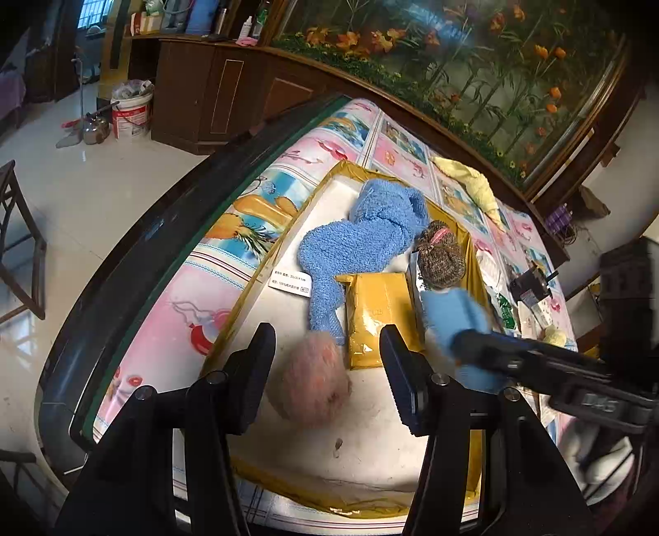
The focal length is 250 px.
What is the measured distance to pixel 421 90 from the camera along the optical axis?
103.8 cm

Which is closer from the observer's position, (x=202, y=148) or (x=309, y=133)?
(x=309, y=133)

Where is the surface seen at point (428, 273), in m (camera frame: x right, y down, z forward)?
(0.102, 0.004, 0.241)

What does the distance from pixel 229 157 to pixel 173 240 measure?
131 mm

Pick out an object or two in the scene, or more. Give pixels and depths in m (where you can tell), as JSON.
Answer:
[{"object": "brown fuzzy ball", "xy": [441, 256], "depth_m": 0.238}, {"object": "pink fuzzy ball", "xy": [313, 384], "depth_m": 0.123}, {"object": "blue towel", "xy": [371, 239], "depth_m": 0.201}, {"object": "yellow packet", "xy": [377, 318], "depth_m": 0.175}, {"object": "yellow-rimmed tray", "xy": [317, 198]}]

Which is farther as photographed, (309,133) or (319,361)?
(309,133)

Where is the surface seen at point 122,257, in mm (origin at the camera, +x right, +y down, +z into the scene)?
(-149, -9, 142)

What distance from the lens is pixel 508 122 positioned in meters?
1.006

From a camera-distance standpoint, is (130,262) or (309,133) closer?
(130,262)

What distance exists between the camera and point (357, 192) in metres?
0.290

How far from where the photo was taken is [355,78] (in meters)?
1.014

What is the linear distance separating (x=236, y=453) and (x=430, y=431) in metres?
0.105

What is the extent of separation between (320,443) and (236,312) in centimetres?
9.3

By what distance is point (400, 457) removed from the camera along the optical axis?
0.137m

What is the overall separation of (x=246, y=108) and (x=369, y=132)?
3.786 ft

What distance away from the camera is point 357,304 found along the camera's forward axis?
0.577 ft

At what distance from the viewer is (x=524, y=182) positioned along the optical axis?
3.858ft

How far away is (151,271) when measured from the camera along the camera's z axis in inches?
5.81
